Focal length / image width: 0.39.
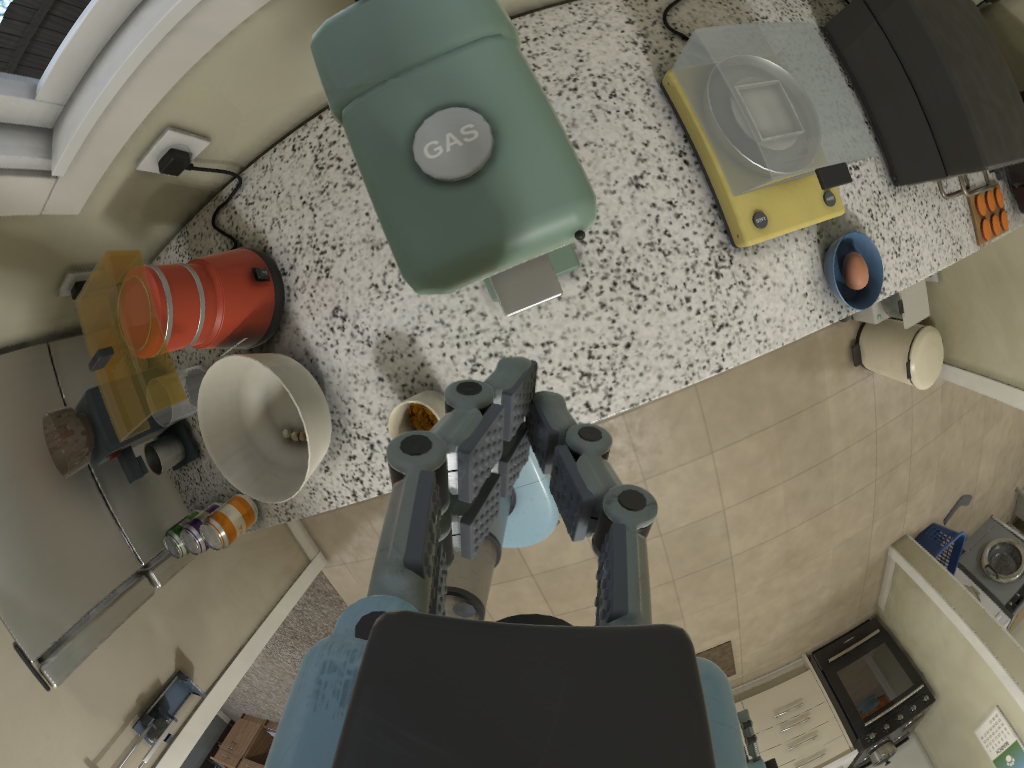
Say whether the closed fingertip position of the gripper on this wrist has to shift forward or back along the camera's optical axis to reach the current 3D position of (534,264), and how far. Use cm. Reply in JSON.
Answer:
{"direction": "forward", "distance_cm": 9.5}

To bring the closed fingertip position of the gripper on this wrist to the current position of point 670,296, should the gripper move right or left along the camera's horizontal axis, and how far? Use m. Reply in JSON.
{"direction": "right", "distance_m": 0.199}

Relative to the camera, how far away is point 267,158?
18.73 inches

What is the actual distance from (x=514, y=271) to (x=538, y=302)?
25mm

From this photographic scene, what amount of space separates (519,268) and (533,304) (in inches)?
0.96

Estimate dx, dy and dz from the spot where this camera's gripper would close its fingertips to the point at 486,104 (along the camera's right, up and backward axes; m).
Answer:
(-0.018, 0.138, -0.002)

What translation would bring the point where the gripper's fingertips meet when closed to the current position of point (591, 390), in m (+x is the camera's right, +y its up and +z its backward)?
(0.099, 0.005, -0.376)

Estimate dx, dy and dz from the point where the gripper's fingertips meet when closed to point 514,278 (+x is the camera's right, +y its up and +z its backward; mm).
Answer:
(-5, 79, -98)

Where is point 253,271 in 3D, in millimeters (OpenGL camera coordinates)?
(-357, 155, -456)

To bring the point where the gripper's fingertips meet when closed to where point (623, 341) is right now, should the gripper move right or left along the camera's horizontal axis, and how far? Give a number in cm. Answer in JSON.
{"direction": "right", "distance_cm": 13.8}

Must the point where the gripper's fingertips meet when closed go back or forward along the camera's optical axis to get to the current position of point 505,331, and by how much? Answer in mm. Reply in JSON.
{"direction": "forward", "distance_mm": 368}

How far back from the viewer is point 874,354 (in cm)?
116.1

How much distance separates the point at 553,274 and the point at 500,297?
36mm

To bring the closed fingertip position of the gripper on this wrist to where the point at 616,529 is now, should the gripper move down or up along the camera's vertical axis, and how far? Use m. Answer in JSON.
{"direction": "down", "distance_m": 0.022}

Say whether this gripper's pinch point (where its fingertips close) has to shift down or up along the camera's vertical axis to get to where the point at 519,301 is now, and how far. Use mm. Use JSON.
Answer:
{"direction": "up", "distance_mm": 65}

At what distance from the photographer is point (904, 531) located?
1.47 m

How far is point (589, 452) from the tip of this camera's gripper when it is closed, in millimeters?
34

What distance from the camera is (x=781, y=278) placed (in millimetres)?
456

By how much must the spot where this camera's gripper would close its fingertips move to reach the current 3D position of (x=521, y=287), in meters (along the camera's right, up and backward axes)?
(0.000, 0.074, -0.099)

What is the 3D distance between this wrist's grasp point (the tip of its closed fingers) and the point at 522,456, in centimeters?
1.4
